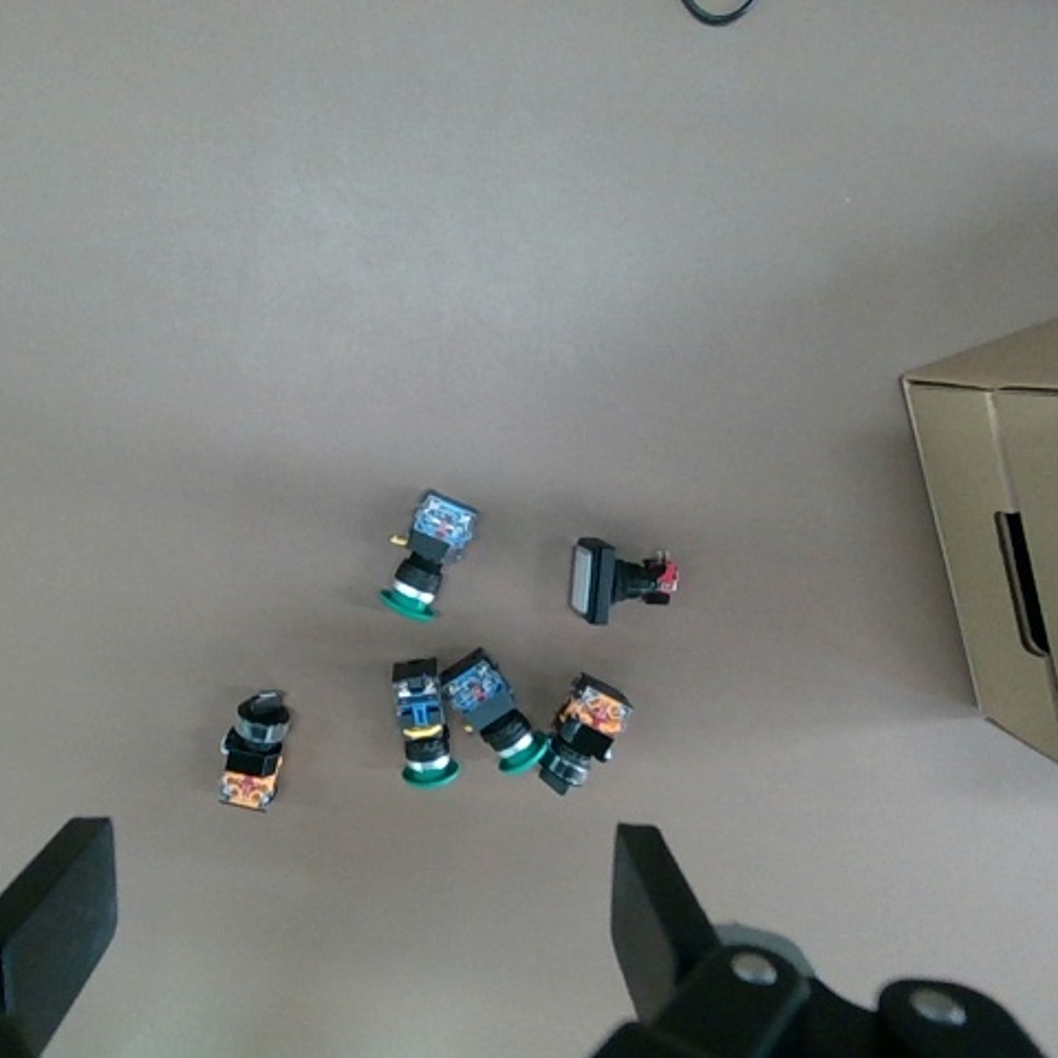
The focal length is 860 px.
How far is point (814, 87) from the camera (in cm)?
50.4
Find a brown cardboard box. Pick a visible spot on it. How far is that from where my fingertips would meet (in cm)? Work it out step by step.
Where the fingertips would meet: at (372, 843), depth ≈ 16.4 cm
Brown cardboard box: at (1023, 413), depth ≈ 42.9 cm
Ahead = object depth - fingertip depth = 42.9 - 16.4 = 26.5 cm
Right of the fingertips ≈ 31.3 cm
Down from the fingertips ≈ -12.0 cm
Distance = √(ahead² + right² + down²) = √(26.5² + 31.3² + (-12.0)²) = 42.7 cm
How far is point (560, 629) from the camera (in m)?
0.568
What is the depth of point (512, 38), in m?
0.498
